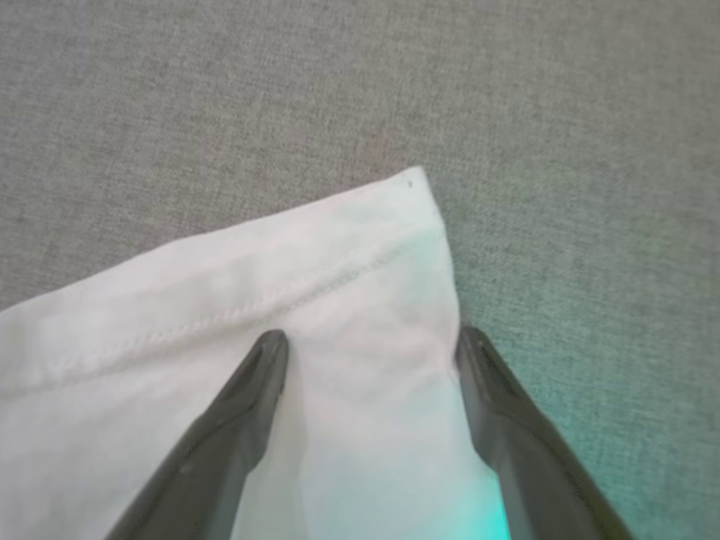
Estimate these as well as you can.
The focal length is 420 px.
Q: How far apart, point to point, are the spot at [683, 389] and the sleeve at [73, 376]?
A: 149 mm
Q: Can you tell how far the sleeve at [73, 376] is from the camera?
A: 98 mm
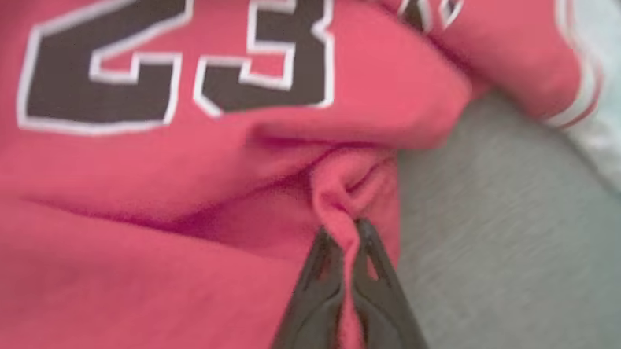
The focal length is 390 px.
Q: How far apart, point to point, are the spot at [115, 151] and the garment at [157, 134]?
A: 13 mm
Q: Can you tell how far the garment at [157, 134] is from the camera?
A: 118 mm
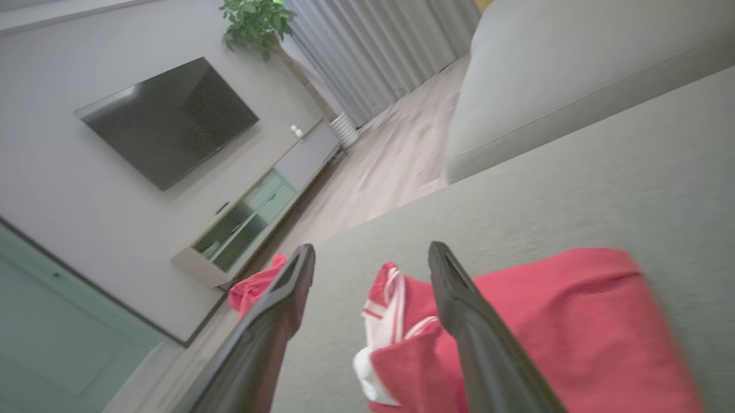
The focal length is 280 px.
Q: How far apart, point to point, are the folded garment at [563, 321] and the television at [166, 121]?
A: 2811 mm
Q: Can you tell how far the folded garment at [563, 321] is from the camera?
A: 169 mm
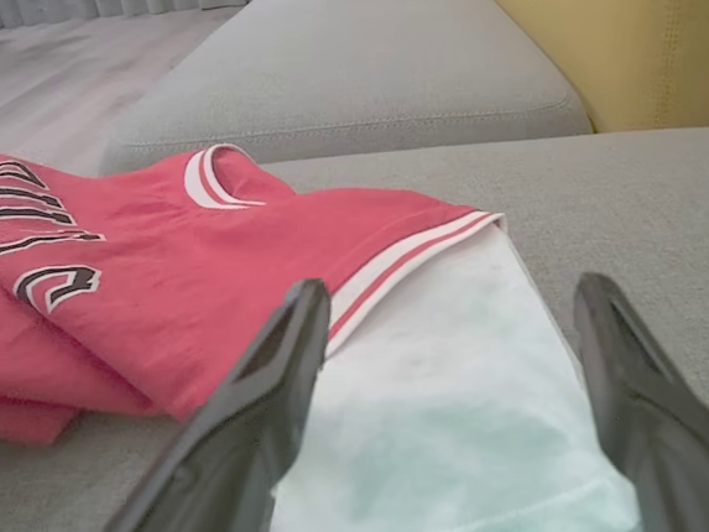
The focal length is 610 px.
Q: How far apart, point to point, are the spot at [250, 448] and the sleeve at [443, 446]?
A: 122 mm
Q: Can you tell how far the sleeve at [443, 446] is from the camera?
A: 192 mm
